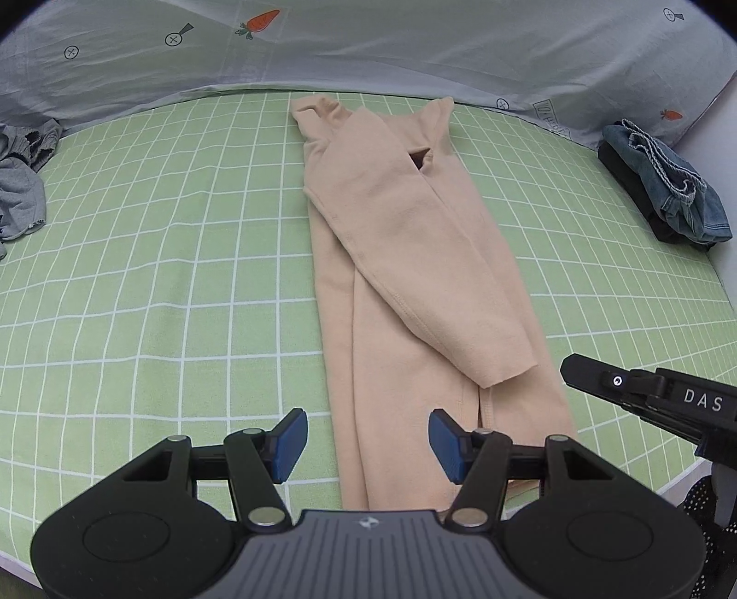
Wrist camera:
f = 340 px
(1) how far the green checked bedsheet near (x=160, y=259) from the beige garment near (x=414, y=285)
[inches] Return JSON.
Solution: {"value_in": 9.1}
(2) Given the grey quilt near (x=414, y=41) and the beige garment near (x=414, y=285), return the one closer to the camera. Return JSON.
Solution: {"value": "beige garment"}
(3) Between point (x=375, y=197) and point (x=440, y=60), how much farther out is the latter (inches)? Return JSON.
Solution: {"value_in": 5.7}
